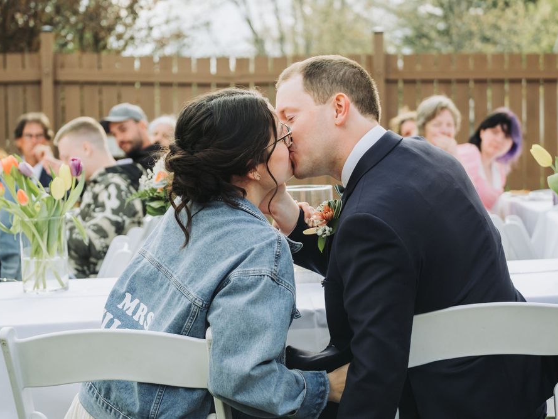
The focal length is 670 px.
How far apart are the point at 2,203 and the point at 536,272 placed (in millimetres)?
2013

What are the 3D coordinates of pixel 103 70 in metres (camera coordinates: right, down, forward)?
(-1.94, -1.53, 7.37)

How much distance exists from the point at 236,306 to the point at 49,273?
1382 millimetres

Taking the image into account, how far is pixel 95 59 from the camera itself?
7.41 meters

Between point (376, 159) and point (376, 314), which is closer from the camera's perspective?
point (376, 314)

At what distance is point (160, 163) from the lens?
9.70 feet

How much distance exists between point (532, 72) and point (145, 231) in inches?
231

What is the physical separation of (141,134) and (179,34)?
24.1ft

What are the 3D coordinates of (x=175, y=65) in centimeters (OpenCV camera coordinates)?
(-116, -162, 751)

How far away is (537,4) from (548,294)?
18.3 metres

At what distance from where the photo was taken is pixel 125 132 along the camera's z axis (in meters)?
6.11

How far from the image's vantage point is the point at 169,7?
43.6ft

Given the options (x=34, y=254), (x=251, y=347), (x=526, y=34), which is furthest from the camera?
(x=526, y=34)

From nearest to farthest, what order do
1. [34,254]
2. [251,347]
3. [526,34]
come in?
[251,347] → [34,254] → [526,34]

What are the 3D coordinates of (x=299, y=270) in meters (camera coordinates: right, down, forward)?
(0.07, 0.23, 2.49)

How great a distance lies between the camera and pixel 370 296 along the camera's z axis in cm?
149

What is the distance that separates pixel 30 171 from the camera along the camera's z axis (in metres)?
2.48

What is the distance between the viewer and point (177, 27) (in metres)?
14.7

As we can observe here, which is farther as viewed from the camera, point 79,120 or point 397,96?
point 397,96

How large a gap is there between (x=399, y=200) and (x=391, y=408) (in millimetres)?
476

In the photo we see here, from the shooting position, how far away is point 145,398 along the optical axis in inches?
59.2

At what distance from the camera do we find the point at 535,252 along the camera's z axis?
12.6ft

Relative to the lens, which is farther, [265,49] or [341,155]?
[265,49]
